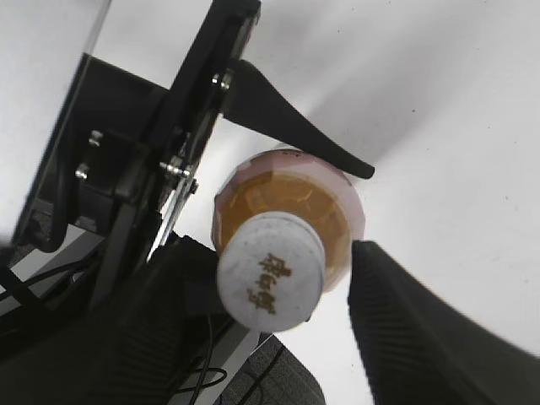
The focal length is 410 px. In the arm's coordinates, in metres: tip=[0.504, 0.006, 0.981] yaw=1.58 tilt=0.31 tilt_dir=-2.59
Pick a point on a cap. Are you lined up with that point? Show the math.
Cap: at (270, 283)
Spot straight below the gripper: (268, 273)
Gap right in the image ≈ 0.002 m
Gap up in the image ≈ 0.001 m
Image right, in the arm's axes = (cos(yaw), sin(yaw)) = (cos(1.58), sin(1.58)) = (-0.009, 1.000)
Image up, in the arm's axes = (-sin(yaw), cos(yaw)) = (-1.000, -0.009)
Move = gap right × image right + gap up × image up = 0.002 × (-0.009, 1.000) + 0.001 × (-1.000, -0.009) = (-0.001, 0.002) m
Goal = tip + move = (0.504, 0.006) + (-0.001, 0.002) = (0.503, 0.008) m
Distance to move = √((-0.001)² + 0.002²) = 0.002 m
Lined up (within 0.02 m)? 0.002 < 0.02, so yes
